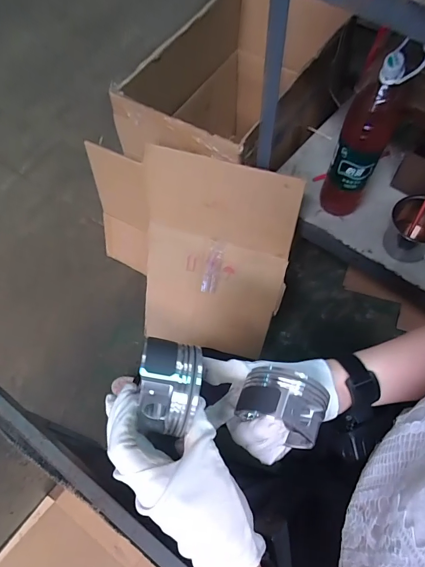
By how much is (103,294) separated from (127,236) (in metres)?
0.21

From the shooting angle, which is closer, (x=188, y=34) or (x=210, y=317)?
(x=210, y=317)

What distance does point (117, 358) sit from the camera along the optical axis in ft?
3.90

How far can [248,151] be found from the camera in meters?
0.95

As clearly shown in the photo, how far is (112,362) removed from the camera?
1.18 m

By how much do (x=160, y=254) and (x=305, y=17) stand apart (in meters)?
0.74

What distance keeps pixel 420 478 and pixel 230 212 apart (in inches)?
32.87

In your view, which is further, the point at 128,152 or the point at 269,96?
the point at 128,152

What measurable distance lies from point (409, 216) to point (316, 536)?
775mm

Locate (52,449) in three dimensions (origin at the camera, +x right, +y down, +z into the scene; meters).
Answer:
(-0.195, 0.204, 0.401)

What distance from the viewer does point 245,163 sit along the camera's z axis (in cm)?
94.0

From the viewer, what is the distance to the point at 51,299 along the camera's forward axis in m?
1.21

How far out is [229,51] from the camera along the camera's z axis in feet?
4.56

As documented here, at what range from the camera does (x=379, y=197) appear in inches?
40.63

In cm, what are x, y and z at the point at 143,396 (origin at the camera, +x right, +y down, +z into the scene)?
(-5.0, 8.5, 24.9)

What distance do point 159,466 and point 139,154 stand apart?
3.218 ft

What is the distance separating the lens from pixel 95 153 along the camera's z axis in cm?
116.5

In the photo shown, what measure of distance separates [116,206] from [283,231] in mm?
570

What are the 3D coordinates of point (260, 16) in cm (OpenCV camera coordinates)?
(14.2, -70.2, 131.2)

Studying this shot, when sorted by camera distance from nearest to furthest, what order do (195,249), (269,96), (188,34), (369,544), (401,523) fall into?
(401,523)
(369,544)
(269,96)
(195,249)
(188,34)

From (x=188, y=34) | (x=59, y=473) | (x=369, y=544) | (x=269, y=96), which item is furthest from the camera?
(x=188, y=34)

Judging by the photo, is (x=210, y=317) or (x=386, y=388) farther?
(x=210, y=317)

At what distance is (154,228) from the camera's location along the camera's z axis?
3.538ft
